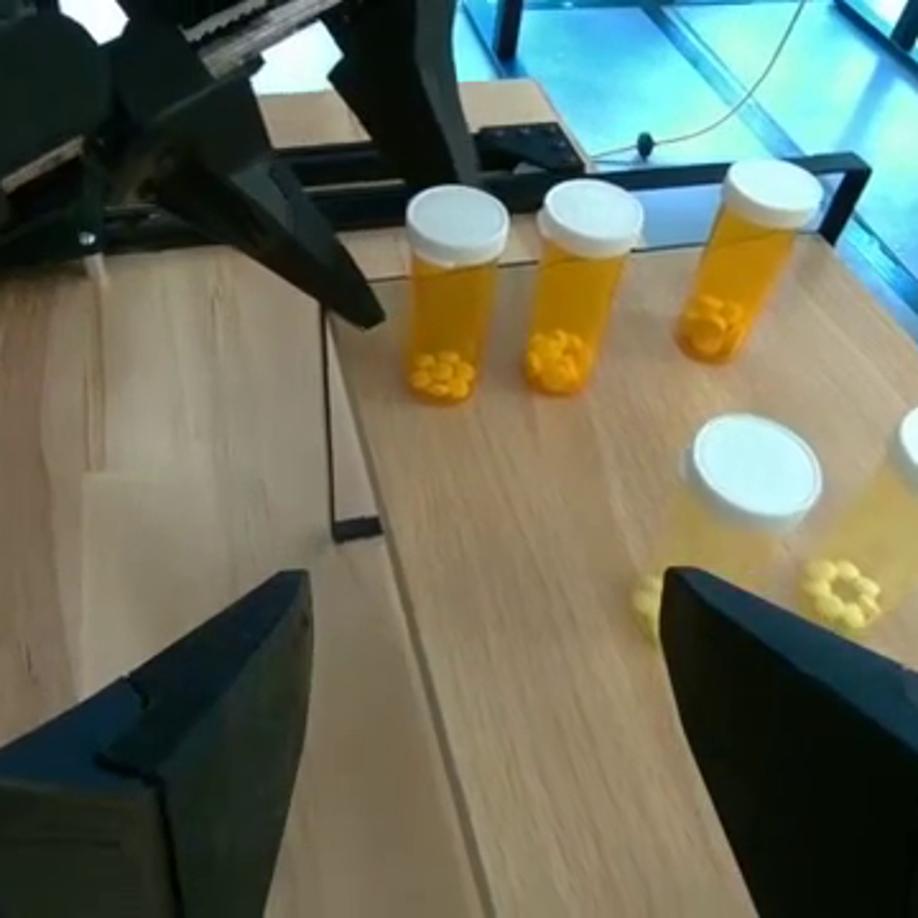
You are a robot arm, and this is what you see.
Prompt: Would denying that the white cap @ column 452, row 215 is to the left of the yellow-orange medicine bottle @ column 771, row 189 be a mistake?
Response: yes

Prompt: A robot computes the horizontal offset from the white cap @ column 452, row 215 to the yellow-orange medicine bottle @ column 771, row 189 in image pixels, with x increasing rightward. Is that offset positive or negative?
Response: positive

